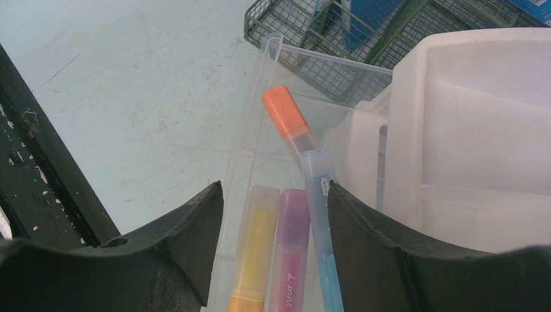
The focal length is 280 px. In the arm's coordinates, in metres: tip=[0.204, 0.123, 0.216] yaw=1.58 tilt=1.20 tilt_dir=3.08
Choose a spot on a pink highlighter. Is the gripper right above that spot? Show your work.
Pink highlighter: at (293, 220)
Going straight down, the gripper lands at: (261, 203)
Error right in the picture ≈ 0.023 m
Error up in the picture ≈ -0.012 m
Picture right, in the arm's axes = (cos(yaw), sin(yaw)) = (cos(1.58), sin(1.58)) = (-0.009, 1.000)
Picture up, in the arm's axes = (-sin(yaw), cos(yaw)) = (-1.000, -0.009)
Move = error right * picture right + error up * picture up = 0.023 * (-0.009, 1.000) + (-0.012) * (-1.000, -0.009) = (0.012, 0.023) m
Target = tip + move = (0.204, 0.123) + (0.012, 0.023) = (0.216, 0.146) m
Length of the move = sqrt(0.012^2 + 0.023^2) = 0.026 m
Lined up (within 0.02 m)? 0.026 >= 0.02, so no
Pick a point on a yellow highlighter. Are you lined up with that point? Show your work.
Yellow highlighter: at (255, 246)
Going straight down, the gripper lands at: (261, 203)
Error right in the picture ≈ -0.003 m
Error up in the picture ≈ -0.031 m
Picture right, in the arm's axes = (cos(yaw), sin(yaw)) = (cos(1.58), sin(1.58)) = (-0.009, 1.000)
Picture up, in the arm's axes = (-sin(yaw), cos(yaw)) = (-1.000, -0.009)
Move = error right * picture right + error up * picture up = -0.003 * (-0.009, 1.000) + (-0.031) * (-1.000, -0.009) = (0.031, -0.003) m
Target = tip + move = (0.204, 0.123) + (0.031, -0.003) = (0.235, 0.120) m
Length of the move = sqrt(0.031^2 + (-0.003)^2) = 0.031 m
Lined up (within 0.02 m)? 0.031 >= 0.02, so no
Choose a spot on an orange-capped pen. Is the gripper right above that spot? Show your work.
Orange-capped pen: at (286, 115)
Going straight down, the gripper lands at: (261, 203)
Error right in the picture ≈ 0.018 m
Error up in the picture ≈ 0.069 m
Picture right, in the arm's axes = (cos(yaw), sin(yaw)) = (cos(1.58), sin(1.58)) = (-0.009, 1.000)
Picture up, in the arm's axes = (-sin(yaw), cos(yaw)) = (-1.000, -0.009)
Move = error right * picture right + error up * picture up = 0.018 * (-0.009, 1.000) + 0.069 * (-1.000, -0.009) = (-0.069, 0.017) m
Target = tip + move = (0.204, 0.123) + (-0.069, 0.017) = (0.135, 0.140) m
Length of the move = sqrt((-0.069)^2 + 0.017^2) = 0.071 m
Lined up (within 0.02 m)? 0.071 >= 0.02, so no
